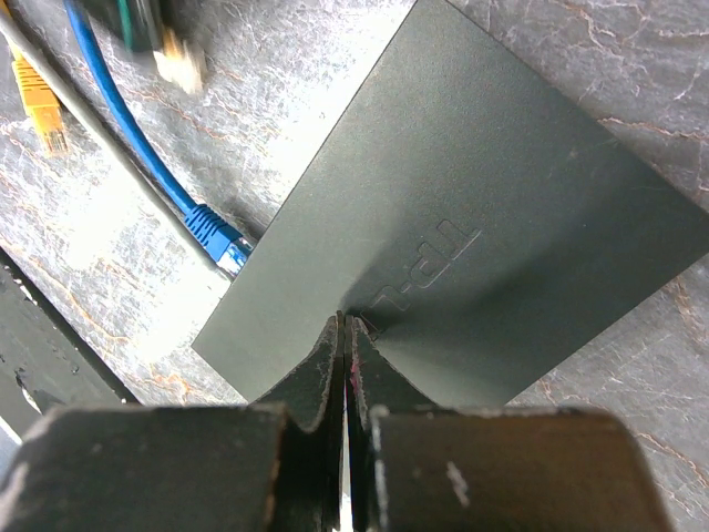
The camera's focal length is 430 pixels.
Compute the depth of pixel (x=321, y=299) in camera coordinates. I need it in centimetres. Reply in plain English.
The distance from the camera to pixel (x=321, y=299) is 15.3 centimetres.
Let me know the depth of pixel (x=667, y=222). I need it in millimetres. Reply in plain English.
The range from the camera to pixel (x=667, y=222) is 108 millimetres.
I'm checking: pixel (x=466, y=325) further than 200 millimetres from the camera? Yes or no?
No.
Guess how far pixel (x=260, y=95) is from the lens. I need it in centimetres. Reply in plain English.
Pixel (x=260, y=95) appears at a camera distance of 16.6 centimetres.
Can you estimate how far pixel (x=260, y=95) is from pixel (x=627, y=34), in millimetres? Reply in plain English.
In the real scene, pixel (x=627, y=34) and pixel (x=260, y=95) are separated by 121 millimetres, point to point.
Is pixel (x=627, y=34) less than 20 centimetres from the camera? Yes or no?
Yes.
